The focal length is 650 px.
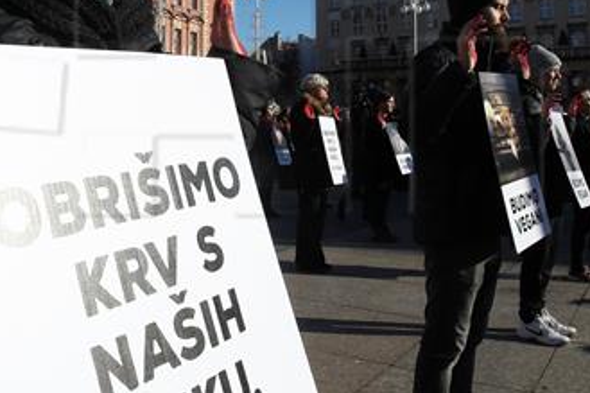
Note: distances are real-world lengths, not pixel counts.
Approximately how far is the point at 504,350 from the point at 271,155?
21.3 feet

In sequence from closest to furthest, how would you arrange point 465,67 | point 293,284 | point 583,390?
point 465,67
point 583,390
point 293,284

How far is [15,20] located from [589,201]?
5848 millimetres

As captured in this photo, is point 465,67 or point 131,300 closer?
point 131,300

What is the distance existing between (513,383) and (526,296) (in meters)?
0.89

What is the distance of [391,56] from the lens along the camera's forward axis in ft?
206

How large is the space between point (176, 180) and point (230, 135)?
0.58 feet

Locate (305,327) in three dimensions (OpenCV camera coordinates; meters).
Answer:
(0.05, 0.95, 5.18)

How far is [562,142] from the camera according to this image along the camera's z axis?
5.44 m

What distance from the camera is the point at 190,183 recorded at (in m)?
1.16

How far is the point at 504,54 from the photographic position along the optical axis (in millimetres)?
3473

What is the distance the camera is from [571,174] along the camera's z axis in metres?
5.54

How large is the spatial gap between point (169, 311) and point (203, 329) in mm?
85

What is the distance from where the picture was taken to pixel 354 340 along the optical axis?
16.3ft

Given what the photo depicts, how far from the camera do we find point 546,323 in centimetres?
505

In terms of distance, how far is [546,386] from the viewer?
166 inches

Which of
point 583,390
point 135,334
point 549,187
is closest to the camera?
point 135,334

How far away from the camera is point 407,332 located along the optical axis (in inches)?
204

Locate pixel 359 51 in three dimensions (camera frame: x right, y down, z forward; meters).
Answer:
(6.22, -14.72, 64.93)

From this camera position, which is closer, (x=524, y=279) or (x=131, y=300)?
(x=131, y=300)

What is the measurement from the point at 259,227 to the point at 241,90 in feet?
1.14

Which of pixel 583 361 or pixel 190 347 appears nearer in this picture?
pixel 190 347

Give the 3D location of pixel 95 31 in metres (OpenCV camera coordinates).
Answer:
(-0.36, -0.30, 1.13)
